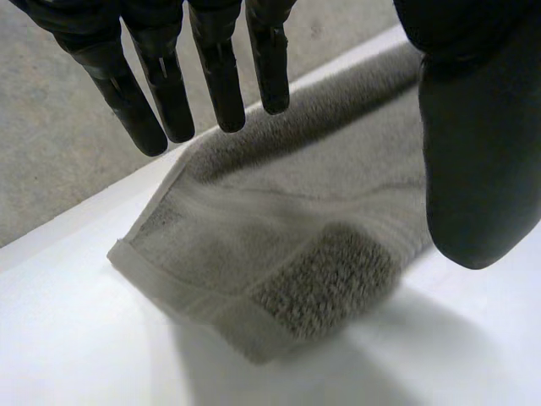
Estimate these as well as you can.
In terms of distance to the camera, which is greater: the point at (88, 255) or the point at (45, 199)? The point at (45, 199).
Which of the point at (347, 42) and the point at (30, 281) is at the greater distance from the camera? The point at (347, 42).
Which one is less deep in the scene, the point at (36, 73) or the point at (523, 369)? The point at (523, 369).
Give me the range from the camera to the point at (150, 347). Roughly 17.6 cm.
